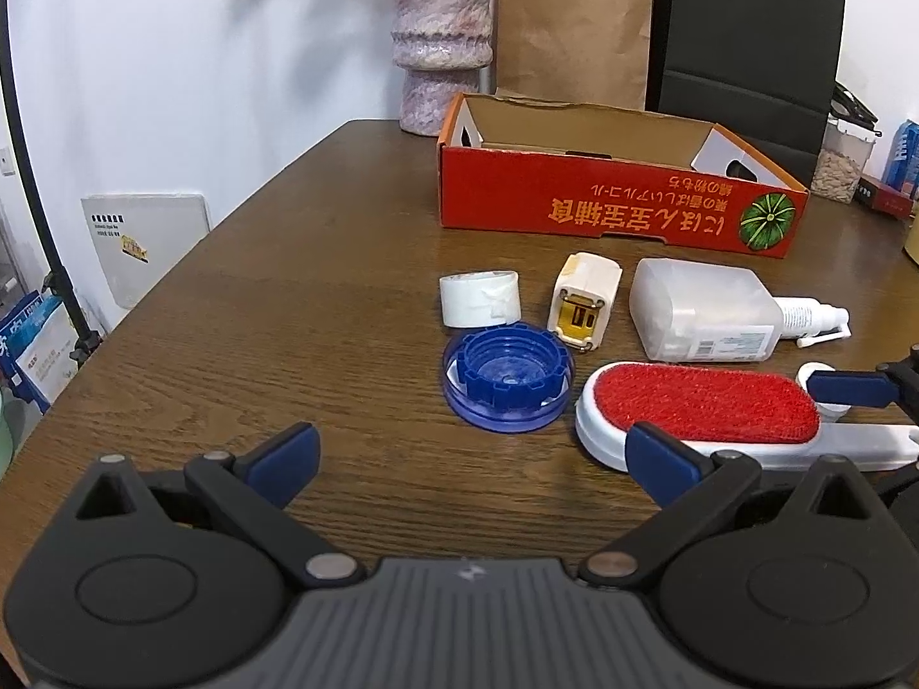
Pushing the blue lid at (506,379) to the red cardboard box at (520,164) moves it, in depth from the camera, farther
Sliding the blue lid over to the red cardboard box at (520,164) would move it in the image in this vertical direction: up.
